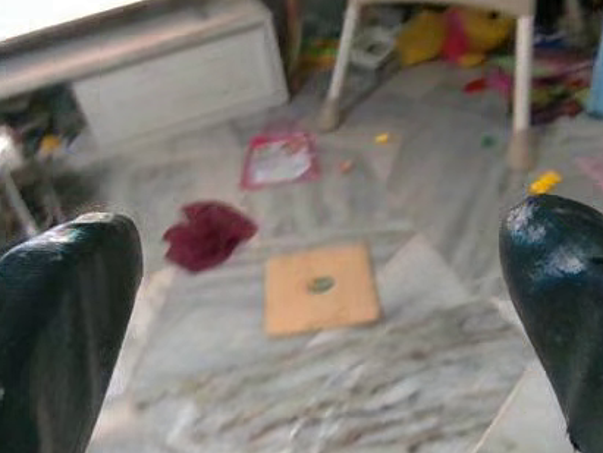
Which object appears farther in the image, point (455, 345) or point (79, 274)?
point (455, 345)

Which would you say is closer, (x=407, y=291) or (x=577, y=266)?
(x=577, y=266)

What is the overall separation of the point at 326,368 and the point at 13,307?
0.977 meters

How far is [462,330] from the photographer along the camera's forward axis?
102.4 cm

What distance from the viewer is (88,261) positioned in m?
0.078

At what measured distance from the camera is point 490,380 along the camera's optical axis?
0.945 metres

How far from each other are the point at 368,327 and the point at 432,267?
183mm

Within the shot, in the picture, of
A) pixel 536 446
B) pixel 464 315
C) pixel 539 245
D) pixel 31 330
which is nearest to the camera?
pixel 31 330

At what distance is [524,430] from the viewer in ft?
2.888

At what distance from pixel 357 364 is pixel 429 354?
12.0 cm

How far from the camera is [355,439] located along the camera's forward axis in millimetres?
911

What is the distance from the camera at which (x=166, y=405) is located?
101.1cm

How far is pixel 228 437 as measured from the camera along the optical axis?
0.947 meters

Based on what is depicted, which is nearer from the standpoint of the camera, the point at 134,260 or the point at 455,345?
the point at 134,260

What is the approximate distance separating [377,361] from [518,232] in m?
0.940

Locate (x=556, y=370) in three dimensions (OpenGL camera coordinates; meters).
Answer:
(0.036, -0.020, -0.085)

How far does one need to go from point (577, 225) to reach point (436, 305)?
101.8 centimetres

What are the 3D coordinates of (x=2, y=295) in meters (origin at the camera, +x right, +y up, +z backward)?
(-0.034, -0.008, -0.067)

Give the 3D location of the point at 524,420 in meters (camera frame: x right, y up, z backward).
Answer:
(0.328, -0.285, -0.891)

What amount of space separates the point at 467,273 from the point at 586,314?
3.549 ft

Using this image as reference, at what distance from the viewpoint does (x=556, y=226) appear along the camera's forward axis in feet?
0.289

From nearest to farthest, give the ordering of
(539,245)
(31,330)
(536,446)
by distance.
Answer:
(31,330), (539,245), (536,446)

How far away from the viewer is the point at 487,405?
917 mm
